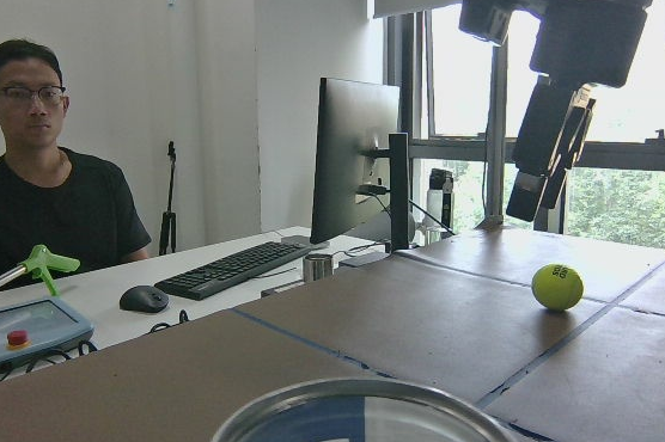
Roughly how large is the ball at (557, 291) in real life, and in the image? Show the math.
True span: about 6.4 cm
Edges: (557, 264), (557, 309)
Span in pixels = 309 - 264 = 45 px
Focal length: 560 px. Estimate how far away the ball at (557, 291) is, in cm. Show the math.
Distance from the camera = focal length * true span / span in pixels = 560 * 6.4 / 45 = 79.6 cm
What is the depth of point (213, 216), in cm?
274.2
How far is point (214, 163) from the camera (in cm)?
267.2
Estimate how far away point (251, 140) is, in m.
2.489
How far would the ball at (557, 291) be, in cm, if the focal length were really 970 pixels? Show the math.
Distance from the camera = focal length * true span / span in pixels = 970 * 6.4 / 45 = 138.0 cm
